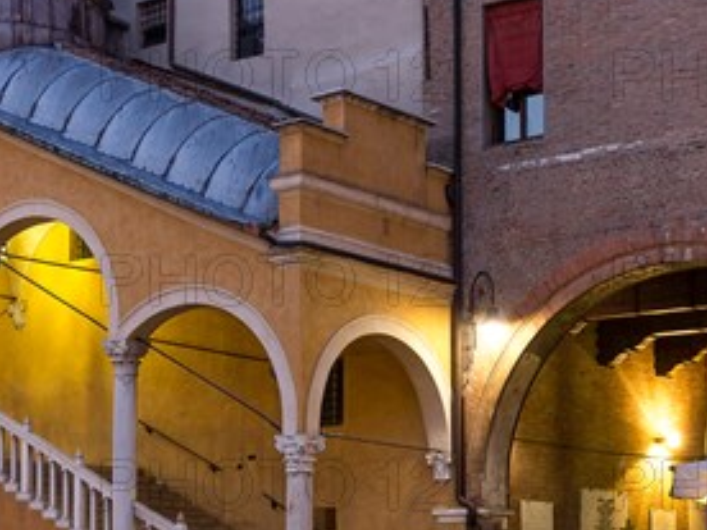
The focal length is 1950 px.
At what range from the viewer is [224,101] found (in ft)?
89.7

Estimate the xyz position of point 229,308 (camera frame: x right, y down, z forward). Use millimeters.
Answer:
(-1567, 550, 24591)

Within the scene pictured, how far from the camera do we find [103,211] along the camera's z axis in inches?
1020

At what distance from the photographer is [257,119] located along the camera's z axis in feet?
87.2

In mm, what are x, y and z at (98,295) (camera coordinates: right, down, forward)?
(-3975, 480, 30424)

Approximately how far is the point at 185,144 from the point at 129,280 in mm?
2047

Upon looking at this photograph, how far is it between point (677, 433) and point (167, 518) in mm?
8517

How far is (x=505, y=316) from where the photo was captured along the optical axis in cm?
2603

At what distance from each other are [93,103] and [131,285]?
3.25m

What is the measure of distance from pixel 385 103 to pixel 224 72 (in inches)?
164

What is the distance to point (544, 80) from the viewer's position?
1019 inches

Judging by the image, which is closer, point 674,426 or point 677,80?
point 677,80

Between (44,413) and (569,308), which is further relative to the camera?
(44,413)

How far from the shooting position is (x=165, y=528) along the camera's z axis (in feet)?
81.1

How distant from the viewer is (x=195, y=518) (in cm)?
2782

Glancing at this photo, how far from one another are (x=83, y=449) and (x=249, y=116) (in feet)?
22.1

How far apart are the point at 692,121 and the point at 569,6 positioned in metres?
2.49

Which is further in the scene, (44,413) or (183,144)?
(44,413)

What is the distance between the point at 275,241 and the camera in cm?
2405

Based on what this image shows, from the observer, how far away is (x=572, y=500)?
27.9 meters

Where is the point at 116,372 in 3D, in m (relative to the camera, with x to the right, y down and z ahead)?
(-3.12, 1.42, 25.66)
